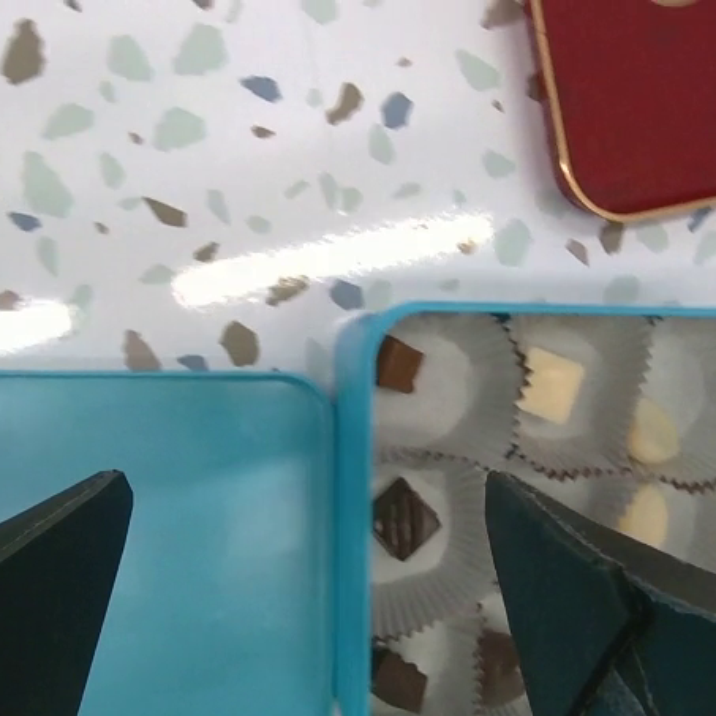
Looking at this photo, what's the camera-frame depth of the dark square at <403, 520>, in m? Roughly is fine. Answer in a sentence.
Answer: The dark square at <403, 520> sits 0.26 m from the camera.
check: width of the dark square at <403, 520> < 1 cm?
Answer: No
